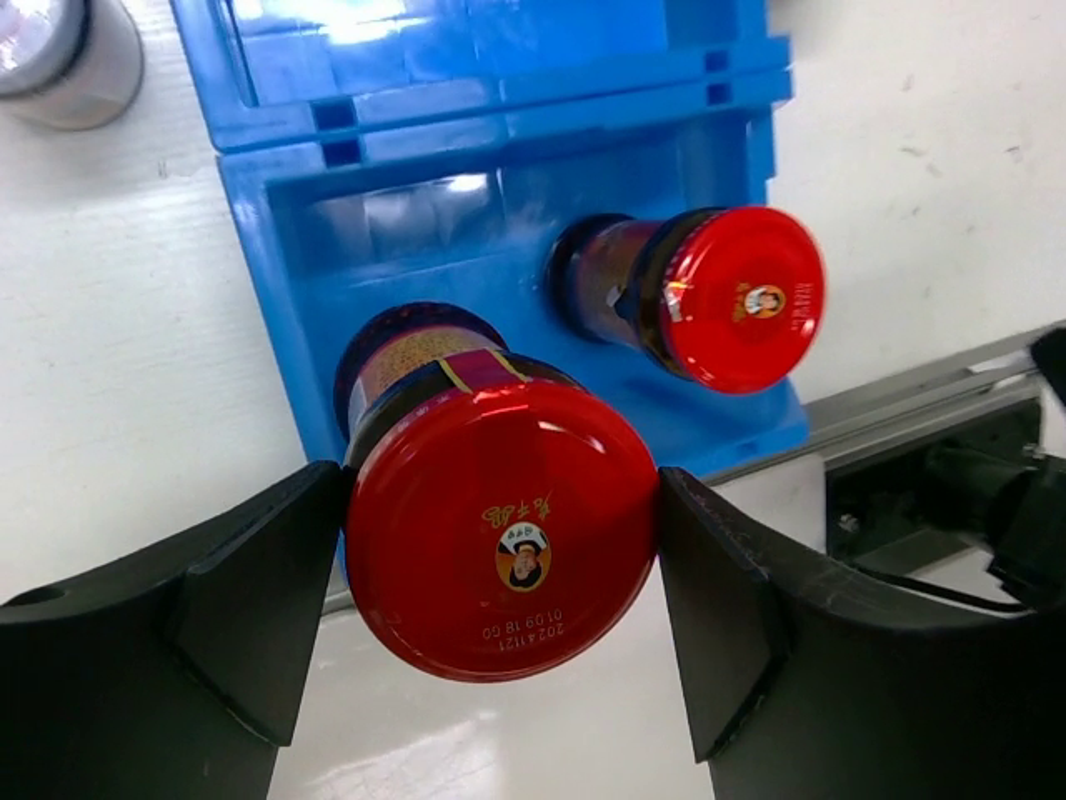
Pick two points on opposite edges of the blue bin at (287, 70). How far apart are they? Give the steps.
Physical size ≈ 17.9 cm
Opposite edges: (194, 75), (737, 75)
Size in pixels = 737 − 194 = 543 px
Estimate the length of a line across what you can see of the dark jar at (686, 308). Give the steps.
Physical size ≈ 6.0 cm
Opposite edges: (686, 212), (686, 377)
Size in pixels = 377 − 212 = 165 px
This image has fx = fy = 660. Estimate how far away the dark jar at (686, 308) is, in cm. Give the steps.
Depth = focal length × physical size ÷ size in pixels = 660 × 6.0 ÷ 165 = 24.0 cm
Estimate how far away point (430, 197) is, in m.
0.317
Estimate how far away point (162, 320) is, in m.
0.296
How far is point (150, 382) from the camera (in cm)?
30.1
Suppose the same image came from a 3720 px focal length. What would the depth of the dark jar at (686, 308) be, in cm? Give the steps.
Depth = focal length × physical size ÷ size in pixels = 3720 × 6.0 ÷ 165 = 135.3 cm
